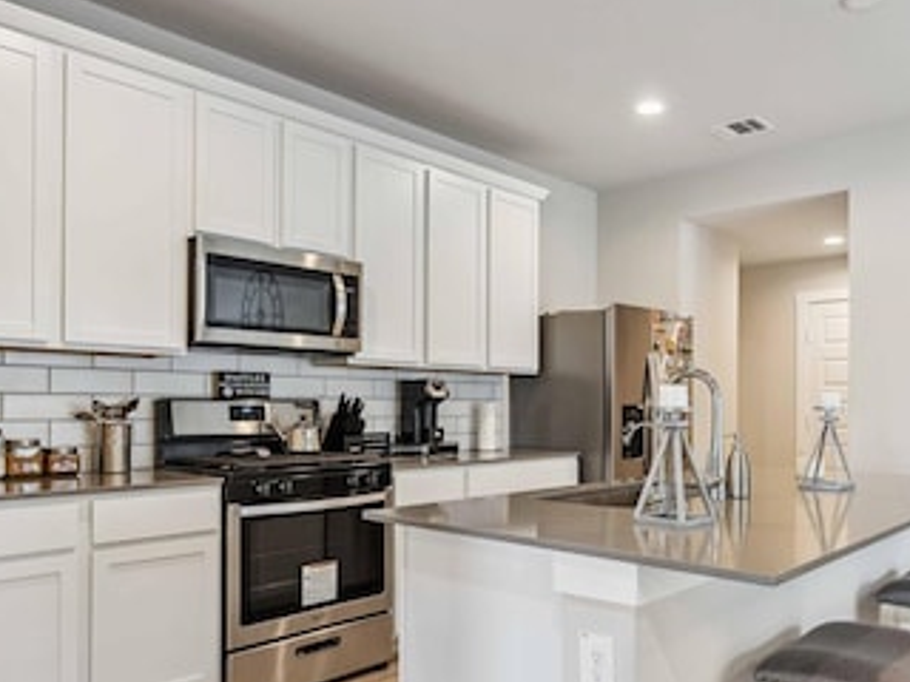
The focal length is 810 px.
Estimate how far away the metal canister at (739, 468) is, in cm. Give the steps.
Opposite edges: (738, 435), (738, 500)
Real span ≈ 18.8 cm
Span in the image = 500 - 435 = 65 px
Depth = focal length × real span / span in the image = 810 × 18.8 / 65 = 234.3 cm
